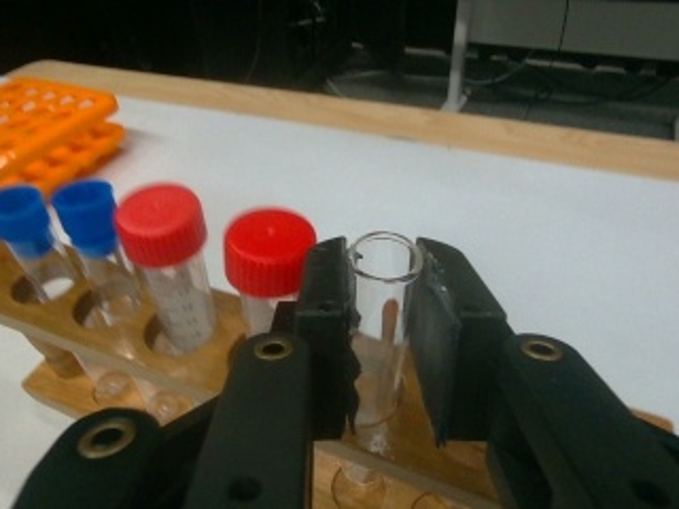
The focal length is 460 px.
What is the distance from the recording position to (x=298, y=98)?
1.626 feet

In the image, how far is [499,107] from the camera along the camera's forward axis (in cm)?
171.2

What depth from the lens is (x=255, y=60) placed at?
1.56 m

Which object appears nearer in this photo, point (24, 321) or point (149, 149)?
point (24, 321)

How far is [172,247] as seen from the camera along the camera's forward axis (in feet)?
0.35

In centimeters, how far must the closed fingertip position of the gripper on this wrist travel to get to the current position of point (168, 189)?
5.6

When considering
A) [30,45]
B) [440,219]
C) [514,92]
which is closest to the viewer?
[440,219]

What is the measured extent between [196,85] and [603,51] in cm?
141.1

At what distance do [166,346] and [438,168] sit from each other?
26.2 centimetres

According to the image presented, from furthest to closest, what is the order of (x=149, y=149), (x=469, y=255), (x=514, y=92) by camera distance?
1. (x=514, y=92)
2. (x=149, y=149)
3. (x=469, y=255)

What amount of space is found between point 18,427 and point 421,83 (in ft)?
6.34

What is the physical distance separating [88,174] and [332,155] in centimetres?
19.8

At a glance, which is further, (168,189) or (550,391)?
(168,189)

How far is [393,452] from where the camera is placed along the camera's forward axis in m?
0.10

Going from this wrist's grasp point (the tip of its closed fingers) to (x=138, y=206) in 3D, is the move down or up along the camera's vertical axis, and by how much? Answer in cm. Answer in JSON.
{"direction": "up", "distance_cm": 1.8}

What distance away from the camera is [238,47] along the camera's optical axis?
4.944ft

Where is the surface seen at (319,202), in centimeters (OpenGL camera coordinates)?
(-1.4, 3.7, -32.6)

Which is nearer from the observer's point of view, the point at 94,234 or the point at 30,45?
the point at 94,234

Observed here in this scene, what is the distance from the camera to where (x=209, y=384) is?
0.13 metres

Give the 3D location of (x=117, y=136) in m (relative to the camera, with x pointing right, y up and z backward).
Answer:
(-0.184, 0.098, -0.378)

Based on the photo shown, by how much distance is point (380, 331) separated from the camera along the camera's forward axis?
0.09m

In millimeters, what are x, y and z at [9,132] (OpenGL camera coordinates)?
(-241, 89, -331)

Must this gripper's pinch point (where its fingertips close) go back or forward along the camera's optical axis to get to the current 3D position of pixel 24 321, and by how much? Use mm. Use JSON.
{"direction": "forward", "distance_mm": 36}

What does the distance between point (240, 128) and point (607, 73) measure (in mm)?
1956

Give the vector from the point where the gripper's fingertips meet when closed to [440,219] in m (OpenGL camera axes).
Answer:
(0.059, 0.030, -0.194)

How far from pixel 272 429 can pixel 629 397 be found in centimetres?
21.2

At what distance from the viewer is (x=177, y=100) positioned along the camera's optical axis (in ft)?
1.66
